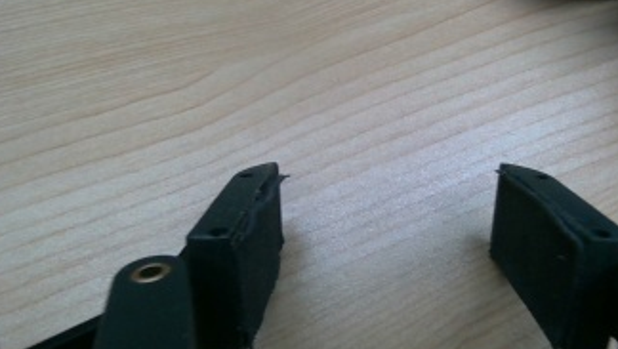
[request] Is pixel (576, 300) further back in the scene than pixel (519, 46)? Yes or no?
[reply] no
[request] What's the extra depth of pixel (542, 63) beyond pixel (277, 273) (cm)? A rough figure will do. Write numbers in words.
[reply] three centimetres
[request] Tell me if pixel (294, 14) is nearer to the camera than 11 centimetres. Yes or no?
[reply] no
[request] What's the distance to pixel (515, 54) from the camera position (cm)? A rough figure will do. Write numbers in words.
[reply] fourteen centimetres
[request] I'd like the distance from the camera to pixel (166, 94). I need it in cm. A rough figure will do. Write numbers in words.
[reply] fourteen centimetres
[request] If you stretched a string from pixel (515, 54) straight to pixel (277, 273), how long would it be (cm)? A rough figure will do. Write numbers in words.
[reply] eleven centimetres
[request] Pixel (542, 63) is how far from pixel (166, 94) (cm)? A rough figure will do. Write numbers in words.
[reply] thirteen centimetres
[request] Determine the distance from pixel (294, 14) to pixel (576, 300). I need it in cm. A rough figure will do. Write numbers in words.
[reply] thirteen centimetres
